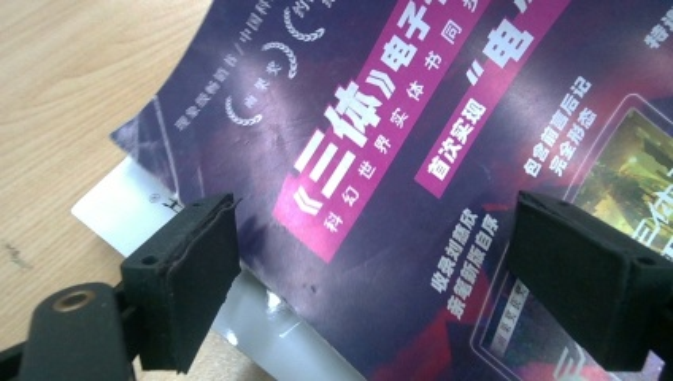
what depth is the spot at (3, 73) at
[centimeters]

17.0 centimeters

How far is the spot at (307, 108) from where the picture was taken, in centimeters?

10.2 centimeters

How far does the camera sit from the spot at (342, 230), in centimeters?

9.2 centimeters

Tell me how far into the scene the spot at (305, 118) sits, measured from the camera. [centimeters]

10.1 centimeters

